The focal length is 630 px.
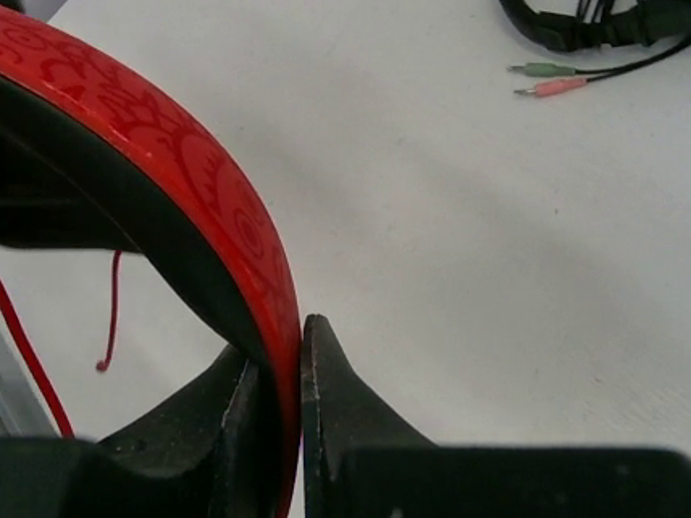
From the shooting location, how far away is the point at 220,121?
55.6 cm

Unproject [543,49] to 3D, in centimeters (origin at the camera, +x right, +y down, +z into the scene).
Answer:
(14.2, -15.1, 46.0)

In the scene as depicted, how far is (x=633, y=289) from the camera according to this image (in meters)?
0.377

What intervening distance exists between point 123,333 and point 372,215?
0.225 m

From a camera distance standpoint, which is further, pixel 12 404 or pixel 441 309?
pixel 12 404

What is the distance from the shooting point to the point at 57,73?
8.9 centimetres

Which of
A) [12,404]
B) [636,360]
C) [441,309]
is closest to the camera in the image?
[636,360]

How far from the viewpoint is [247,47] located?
579 mm

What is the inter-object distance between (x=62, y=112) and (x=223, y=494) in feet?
0.185

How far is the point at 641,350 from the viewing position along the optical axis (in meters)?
0.363

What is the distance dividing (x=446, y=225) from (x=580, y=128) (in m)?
0.109

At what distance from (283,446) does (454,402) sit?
28.9cm

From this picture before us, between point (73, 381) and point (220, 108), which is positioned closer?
point (73, 381)

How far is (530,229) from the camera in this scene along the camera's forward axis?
0.414 meters

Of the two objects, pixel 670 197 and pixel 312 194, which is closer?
pixel 670 197

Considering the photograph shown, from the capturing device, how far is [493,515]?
3.3 centimetres

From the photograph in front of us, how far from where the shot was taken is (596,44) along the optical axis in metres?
0.421

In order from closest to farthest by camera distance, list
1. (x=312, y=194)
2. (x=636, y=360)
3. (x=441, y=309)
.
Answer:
(x=636, y=360), (x=441, y=309), (x=312, y=194)

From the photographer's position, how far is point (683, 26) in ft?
1.296

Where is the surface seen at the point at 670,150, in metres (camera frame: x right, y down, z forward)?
(0.202, -0.067, 0.400)

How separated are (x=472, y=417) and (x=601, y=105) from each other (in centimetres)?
22.3

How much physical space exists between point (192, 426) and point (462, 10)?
1.581 ft

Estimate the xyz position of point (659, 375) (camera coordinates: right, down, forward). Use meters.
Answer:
(0.174, 0.064, 0.356)
